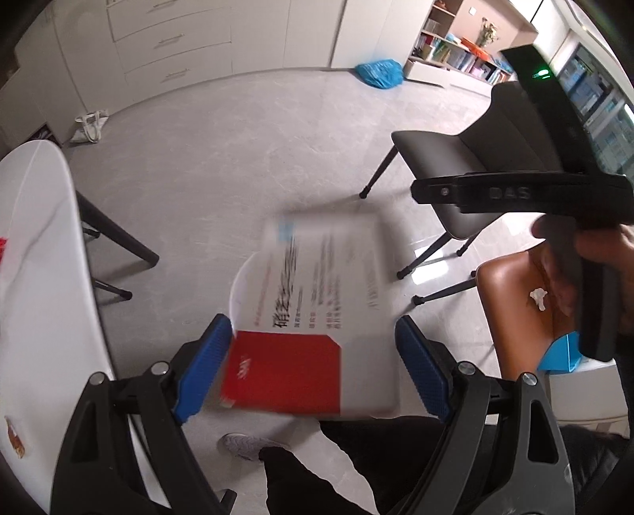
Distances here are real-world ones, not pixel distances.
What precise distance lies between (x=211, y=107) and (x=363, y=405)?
170.8cm

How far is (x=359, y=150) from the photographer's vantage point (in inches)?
50.16

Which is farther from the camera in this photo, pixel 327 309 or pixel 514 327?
pixel 514 327

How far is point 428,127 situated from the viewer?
1.528 meters

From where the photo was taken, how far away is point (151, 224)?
939mm

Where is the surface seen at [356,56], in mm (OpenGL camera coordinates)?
(364, 1679, -1501)

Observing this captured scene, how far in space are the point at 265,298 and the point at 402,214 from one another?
117.3 centimetres

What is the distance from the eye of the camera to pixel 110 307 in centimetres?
77.5

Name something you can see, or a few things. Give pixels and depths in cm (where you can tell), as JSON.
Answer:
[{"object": "brown chair seat", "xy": [511, 293], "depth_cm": 57.8}, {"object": "white paper wad", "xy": [538, 296]}]

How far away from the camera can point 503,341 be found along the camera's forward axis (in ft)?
1.715

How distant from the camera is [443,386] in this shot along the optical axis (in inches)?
2.48

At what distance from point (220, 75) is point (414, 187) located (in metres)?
1.909

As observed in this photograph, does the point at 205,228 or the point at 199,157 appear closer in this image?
the point at 205,228

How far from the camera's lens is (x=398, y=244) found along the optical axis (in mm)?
1087

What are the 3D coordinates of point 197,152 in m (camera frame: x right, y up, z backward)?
(-0.612, 0.564, -1.116)

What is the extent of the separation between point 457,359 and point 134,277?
4.960ft

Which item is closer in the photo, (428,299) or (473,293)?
(428,299)

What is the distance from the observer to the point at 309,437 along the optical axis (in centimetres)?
74.2
